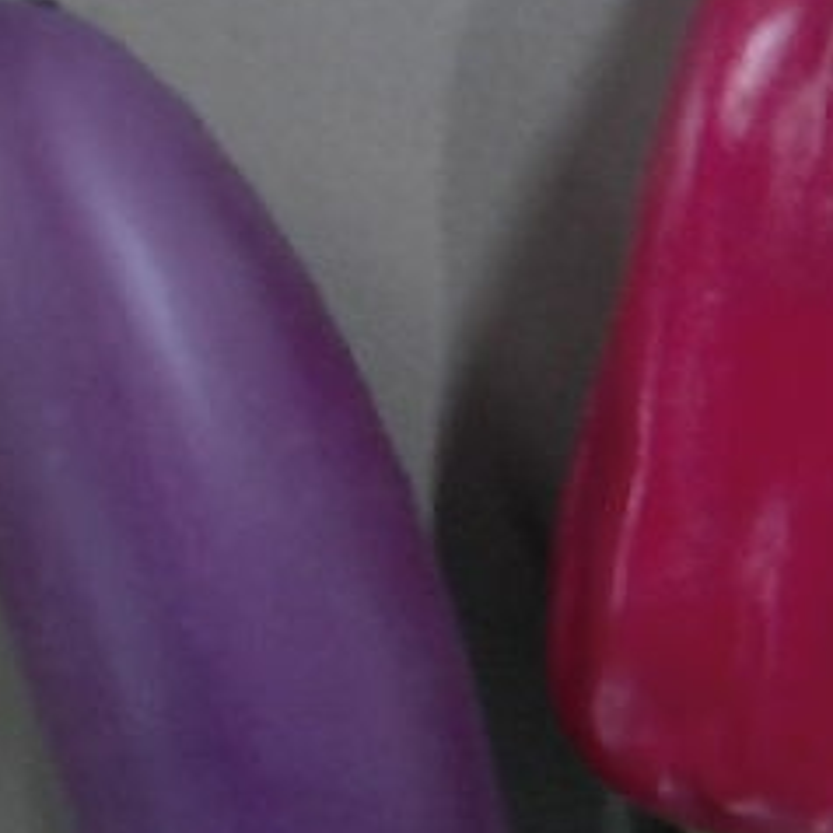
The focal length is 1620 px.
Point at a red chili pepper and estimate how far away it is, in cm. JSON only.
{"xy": [782, 516], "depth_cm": 14.4}
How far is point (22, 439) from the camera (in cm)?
14.6
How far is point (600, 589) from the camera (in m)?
0.152
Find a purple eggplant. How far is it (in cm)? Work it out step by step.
Location: (183, 491)
Opposite edges: (37, 707), (446, 595)
Apparent span = sqrt((446 - 37)^2 + (707 - 595)^2) = 424 px
True span ≈ 4.0 cm
Distance = focal length * true span / apparent span = 1620 * 4.0 / 424 = 15.3 cm
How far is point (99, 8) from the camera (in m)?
0.175
